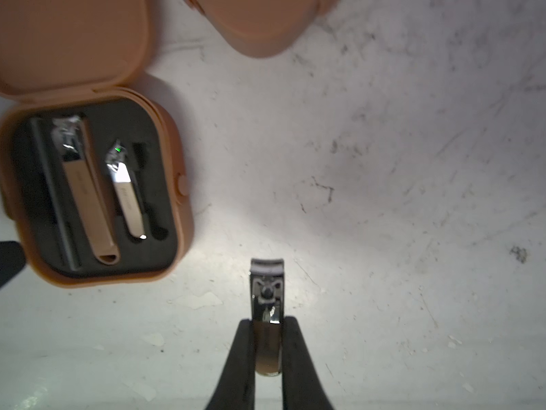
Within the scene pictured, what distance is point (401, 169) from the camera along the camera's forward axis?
0.14 metres

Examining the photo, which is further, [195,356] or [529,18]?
[195,356]

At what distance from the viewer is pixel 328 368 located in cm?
17.4

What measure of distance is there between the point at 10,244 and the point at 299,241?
0.16m

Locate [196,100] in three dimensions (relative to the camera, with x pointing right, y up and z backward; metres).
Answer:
(-0.048, 0.060, -0.140)

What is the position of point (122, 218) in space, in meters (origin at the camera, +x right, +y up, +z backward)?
(-0.096, -0.008, -0.143)

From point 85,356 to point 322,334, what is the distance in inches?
7.36

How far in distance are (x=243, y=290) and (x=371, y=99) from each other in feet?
0.47

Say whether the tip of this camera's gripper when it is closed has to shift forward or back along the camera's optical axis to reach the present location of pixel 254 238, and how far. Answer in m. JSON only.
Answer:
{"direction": "forward", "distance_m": 0.060}

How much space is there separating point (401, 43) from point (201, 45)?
0.379 ft

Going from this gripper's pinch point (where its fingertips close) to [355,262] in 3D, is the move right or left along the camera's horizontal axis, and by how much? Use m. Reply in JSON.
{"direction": "right", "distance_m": 0.057}

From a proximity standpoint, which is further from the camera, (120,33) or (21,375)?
(21,375)

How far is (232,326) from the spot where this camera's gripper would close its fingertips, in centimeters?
8.6

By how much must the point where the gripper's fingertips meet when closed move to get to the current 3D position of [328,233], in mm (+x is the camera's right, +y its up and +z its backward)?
(39, 32, -58)

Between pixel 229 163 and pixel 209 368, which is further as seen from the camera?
pixel 209 368

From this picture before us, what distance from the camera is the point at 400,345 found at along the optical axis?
0.554 feet

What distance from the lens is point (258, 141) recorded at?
144 millimetres

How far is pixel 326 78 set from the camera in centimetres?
13.5

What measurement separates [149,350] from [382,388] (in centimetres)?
17.9

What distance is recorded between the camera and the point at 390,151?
0.14 m

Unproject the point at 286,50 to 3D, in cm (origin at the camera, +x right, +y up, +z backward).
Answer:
(0.8, 8.4, -13.3)

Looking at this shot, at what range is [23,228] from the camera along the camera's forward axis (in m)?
0.14

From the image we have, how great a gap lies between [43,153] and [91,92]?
0.05 m

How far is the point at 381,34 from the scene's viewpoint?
13.0cm

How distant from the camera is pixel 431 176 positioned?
145 mm
